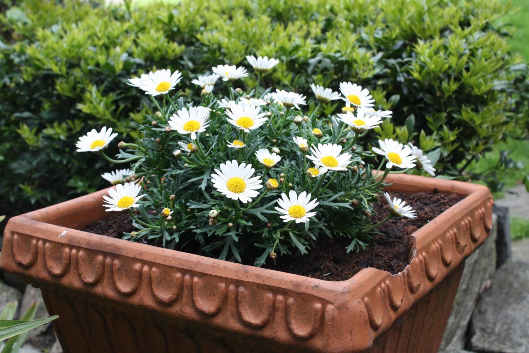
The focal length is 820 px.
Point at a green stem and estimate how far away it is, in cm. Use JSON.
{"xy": [119, 160], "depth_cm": 80.2}
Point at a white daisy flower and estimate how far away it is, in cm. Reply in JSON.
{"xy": [236, 181], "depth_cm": 70.9}
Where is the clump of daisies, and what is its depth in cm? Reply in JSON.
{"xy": [253, 164], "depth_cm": 75.9}
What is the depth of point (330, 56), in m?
1.061
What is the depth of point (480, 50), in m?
1.058
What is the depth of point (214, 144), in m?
0.767
